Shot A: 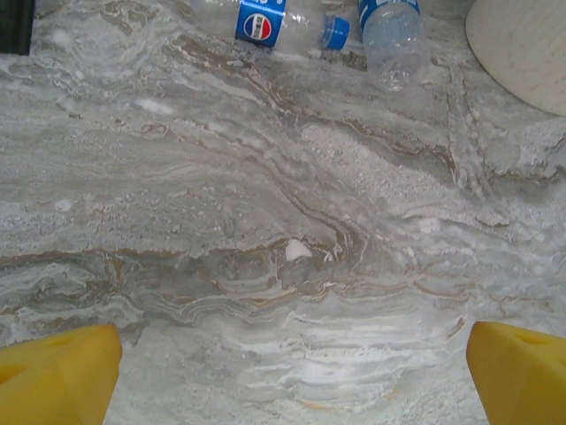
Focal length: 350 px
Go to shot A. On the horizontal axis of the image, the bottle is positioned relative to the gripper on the right.
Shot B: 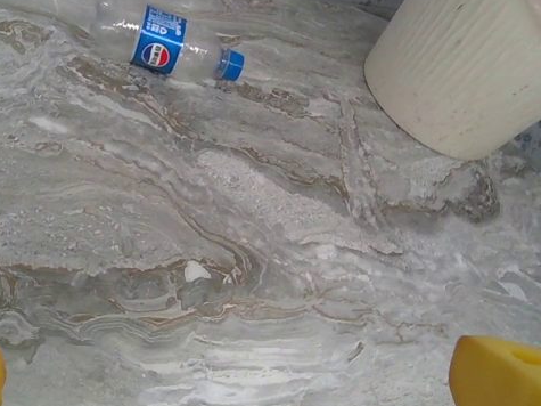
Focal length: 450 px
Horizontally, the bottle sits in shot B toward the left.
